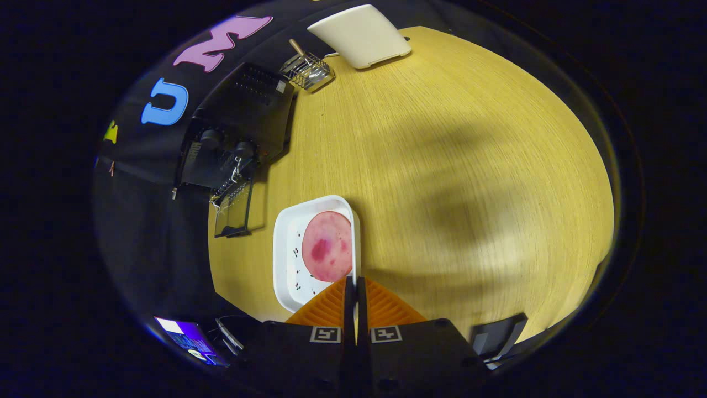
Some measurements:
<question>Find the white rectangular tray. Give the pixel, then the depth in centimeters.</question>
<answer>286,260, 22.7 cm</answer>
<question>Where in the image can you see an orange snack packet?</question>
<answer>Can't see any orange snack packet</answer>
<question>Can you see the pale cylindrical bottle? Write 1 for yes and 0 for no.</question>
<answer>0</answer>
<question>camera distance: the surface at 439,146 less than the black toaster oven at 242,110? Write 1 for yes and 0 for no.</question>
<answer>1</answer>
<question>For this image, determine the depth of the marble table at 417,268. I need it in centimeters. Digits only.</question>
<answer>Not in the image</answer>
